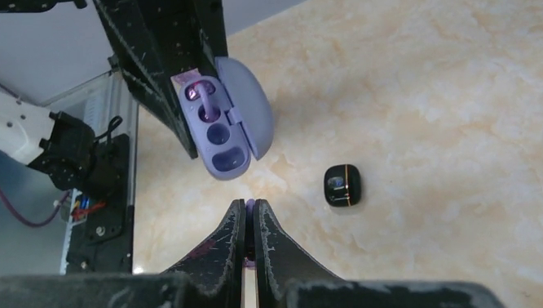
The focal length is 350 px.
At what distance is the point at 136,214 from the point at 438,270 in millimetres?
418

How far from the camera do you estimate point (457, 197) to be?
1.275 ft

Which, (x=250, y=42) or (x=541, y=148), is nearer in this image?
(x=541, y=148)

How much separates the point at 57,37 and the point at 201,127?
65.2 centimetres

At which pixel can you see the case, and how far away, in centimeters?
(230,128), 19.7 centimeters

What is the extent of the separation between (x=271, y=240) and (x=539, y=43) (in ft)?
1.679

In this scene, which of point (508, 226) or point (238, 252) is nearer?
point (238, 252)

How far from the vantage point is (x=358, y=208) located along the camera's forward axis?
16.53 inches

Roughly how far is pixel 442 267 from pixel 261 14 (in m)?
0.566

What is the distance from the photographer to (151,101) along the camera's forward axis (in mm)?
239

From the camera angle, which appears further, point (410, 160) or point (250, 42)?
point (250, 42)

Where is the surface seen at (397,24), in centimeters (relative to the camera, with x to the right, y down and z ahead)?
(19.2, -19.7, 54.6)

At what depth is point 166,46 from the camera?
0.240 m

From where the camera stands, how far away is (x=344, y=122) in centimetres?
48.9

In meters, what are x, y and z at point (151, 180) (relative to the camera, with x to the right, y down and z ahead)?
(-0.194, 0.042, 0.562)

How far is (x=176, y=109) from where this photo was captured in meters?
0.211

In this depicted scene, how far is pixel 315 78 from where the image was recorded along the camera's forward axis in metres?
0.548

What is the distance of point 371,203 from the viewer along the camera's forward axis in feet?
1.371
